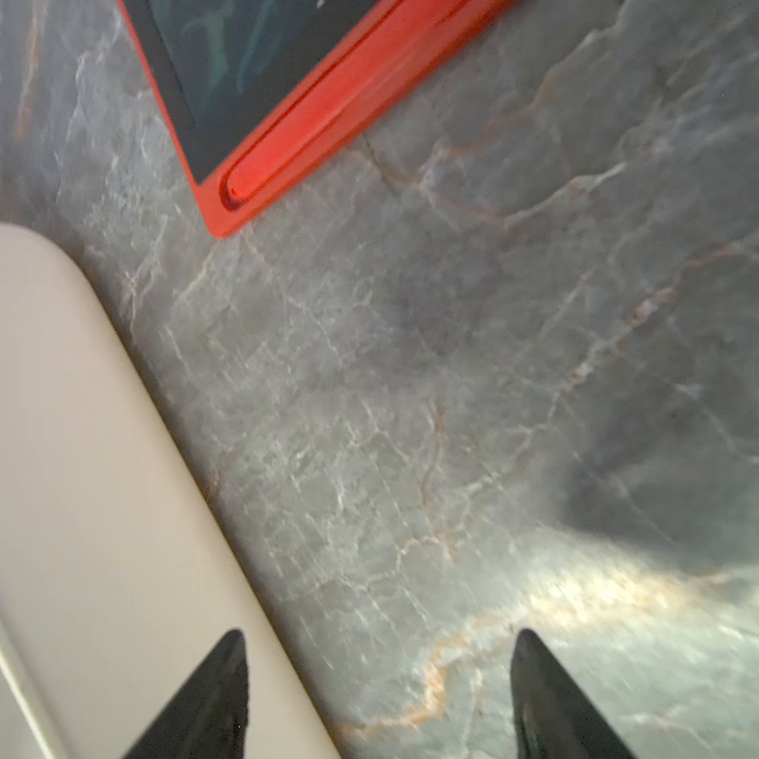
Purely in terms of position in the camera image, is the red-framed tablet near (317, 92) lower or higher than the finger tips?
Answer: Higher.
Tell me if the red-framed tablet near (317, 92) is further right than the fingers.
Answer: No.
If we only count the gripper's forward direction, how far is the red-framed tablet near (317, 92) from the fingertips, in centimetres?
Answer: Approx. 7.0 cm.
